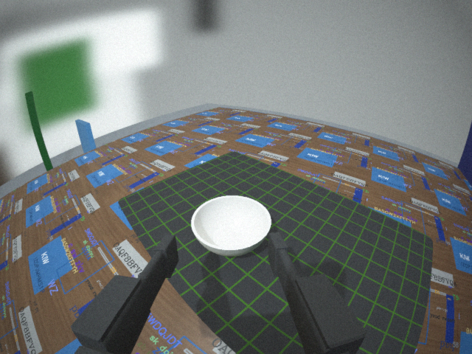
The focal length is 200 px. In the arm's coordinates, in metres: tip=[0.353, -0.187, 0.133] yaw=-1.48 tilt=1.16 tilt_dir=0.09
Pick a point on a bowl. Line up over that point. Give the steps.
Bowl: pixel (231, 225)
Going straight down, the gripper lands at: (226, 283)
Offset right in the image ≈ 0.006 m
Offset up in the image ≈ 0.081 m
Image right, in the arm's axes = (cos(yaw), sin(yaw)) = (cos(-1.48), sin(-1.48)) = (0.091, -0.996)
Image up, in the arm's axes = (-sin(yaw), cos(yaw)) = (0.996, 0.091)
Move = offset right · image right + offset up · image up = 0.006 · (0.091, -0.996) + 0.081 · (0.996, 0.091) = (0.081, 0.001) m
New position = tip + move = (0.353, -0.187) + (0.081, 0.001) = (0.434, -0.186) m
Length of the move = √(0.081² + 0.001²) = 0.081 m
Lined up before moving (within 0.02 m)? 0.081 ≥ 0.02, so no
